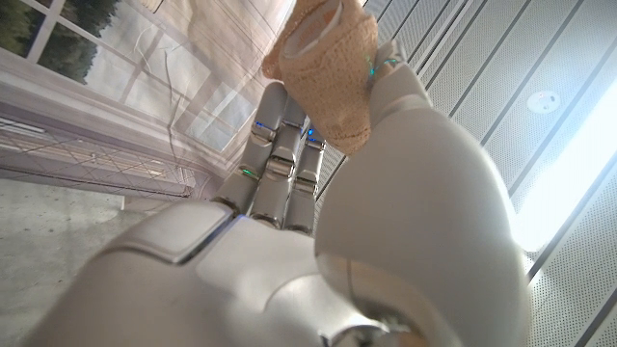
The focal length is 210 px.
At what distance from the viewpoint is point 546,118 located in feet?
3.260

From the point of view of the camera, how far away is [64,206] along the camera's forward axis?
0.543 meters

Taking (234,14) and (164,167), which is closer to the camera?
(234,14)

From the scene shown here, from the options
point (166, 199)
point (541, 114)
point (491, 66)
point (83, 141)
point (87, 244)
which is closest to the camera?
point (83, 141)

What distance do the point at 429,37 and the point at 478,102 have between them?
1.728 feet

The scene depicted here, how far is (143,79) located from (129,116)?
0.085 meters

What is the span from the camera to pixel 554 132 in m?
0.966

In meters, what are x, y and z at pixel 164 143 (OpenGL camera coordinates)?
(-0.394, 0.094, -0.568)

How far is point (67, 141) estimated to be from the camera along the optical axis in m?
0.428

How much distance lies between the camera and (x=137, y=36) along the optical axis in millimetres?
419

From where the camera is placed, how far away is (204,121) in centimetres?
58.0

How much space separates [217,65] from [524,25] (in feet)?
5.163

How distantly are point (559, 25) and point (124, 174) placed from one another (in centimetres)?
191.5

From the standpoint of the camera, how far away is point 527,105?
1.036m

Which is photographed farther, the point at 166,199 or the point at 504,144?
the point at 504,144

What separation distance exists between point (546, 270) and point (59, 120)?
5.056 ft

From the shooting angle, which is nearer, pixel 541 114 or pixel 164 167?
pixel 164 167

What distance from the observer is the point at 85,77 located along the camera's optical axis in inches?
16.07

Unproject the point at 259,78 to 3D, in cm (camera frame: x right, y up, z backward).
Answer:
(-14.2, 25.3, -57.1)

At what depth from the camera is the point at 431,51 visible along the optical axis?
1321 millimetres

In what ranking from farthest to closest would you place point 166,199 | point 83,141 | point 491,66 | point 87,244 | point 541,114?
point 491,66
point 541,114
point 166,199
point 87,244
point 83,141

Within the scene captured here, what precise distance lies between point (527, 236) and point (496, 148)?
1.271ft

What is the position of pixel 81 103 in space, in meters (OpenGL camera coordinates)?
(-0.456, 0.142, -0.422)
